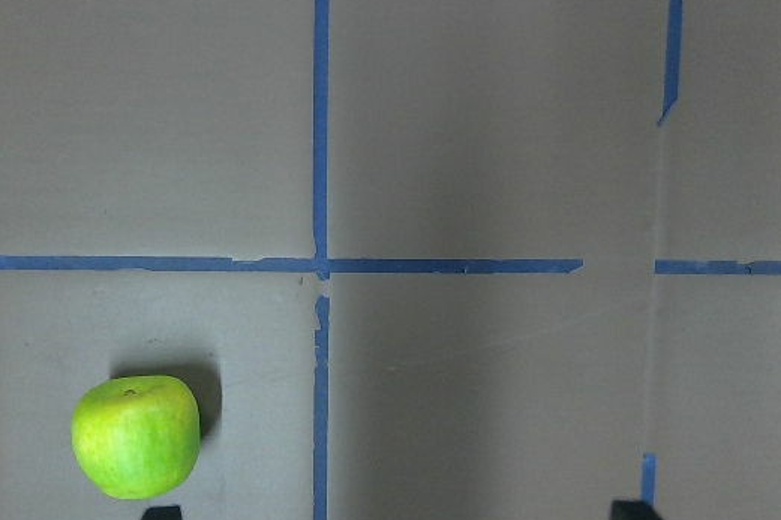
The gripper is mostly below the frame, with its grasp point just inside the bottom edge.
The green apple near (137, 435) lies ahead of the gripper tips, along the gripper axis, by two hundred sixty-four millimetres.
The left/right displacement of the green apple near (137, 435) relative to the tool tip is one hundred forty millimetres to the left.
